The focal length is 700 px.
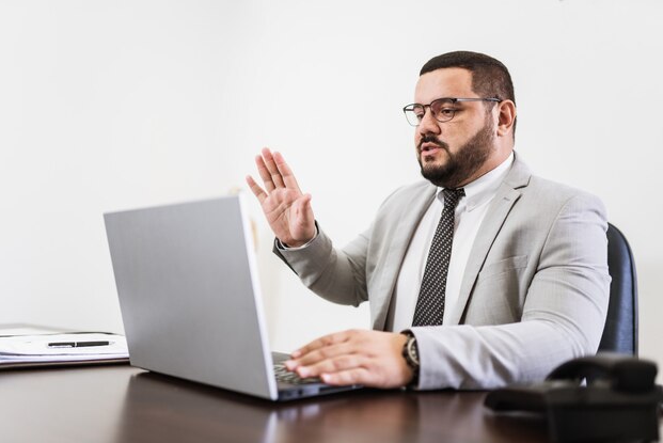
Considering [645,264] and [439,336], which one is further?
[645,264]

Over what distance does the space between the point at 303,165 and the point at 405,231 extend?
168 centimetres

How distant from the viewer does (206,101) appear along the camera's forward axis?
3.92 metres

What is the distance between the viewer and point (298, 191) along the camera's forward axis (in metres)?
1.69

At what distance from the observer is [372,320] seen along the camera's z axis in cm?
191

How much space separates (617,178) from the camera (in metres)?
2.21

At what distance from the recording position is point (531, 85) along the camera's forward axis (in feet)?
8.10

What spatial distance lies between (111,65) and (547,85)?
2.15 meters

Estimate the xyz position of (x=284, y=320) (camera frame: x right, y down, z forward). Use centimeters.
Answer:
(-24, 50, 357)

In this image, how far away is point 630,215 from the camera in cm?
217

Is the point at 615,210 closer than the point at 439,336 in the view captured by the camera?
No

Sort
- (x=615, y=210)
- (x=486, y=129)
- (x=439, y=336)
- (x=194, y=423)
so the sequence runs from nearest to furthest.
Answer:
(x=194, y=423) → (x=439, y=336) → (x=486, y=129) → (x=615, y=210)

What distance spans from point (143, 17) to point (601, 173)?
247cm

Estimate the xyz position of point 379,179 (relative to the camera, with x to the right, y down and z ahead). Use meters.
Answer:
(0.21, -0.18, 3.08)

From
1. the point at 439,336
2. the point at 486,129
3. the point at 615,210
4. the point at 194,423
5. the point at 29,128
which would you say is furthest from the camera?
the point at 29,128

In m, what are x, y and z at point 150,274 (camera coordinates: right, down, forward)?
(-0.29, 0.08, 1.12)

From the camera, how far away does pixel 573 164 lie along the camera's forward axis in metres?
2.34

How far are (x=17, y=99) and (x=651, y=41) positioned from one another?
260cm

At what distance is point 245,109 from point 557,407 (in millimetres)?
3311

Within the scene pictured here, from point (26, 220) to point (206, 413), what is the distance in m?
2.60

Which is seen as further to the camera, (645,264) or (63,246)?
(63,246)

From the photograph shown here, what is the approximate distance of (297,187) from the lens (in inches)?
66.7

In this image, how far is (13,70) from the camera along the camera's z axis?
3.16m
